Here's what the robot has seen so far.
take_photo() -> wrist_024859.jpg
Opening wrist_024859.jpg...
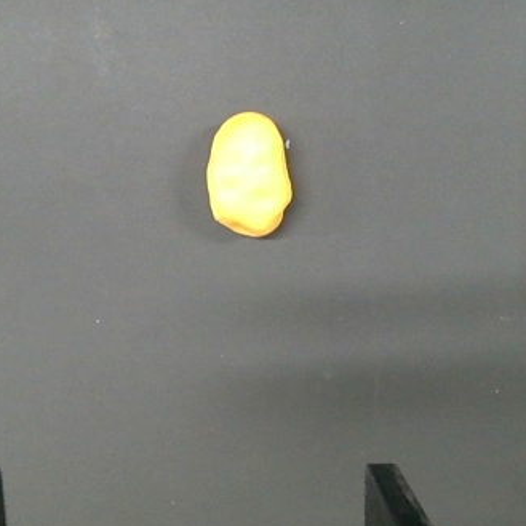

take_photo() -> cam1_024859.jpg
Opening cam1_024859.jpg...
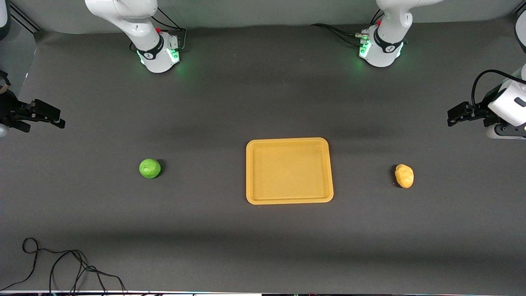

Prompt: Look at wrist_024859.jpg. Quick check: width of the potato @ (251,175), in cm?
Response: 6.3

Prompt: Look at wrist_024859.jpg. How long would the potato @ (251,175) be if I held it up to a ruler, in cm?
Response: 9.4

